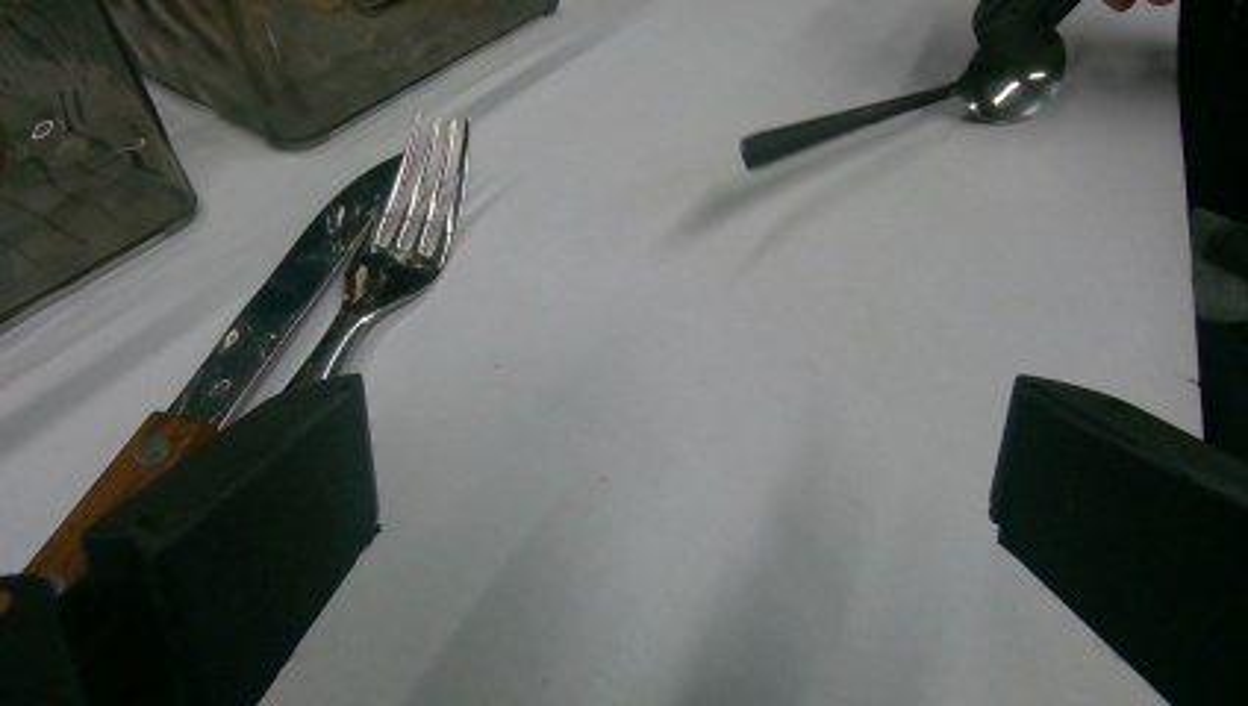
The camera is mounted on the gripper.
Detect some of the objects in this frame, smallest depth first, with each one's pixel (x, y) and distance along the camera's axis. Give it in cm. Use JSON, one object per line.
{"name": "translucent plastic container", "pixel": [89, 172], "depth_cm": 14.8}
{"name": "wooden handled knife", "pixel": [269, 319], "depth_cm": 15.4}
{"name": "silver metal fork", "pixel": [410, 242], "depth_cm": 18.1}
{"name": "translucent plastic container", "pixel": [289, 72], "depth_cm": 18.3}

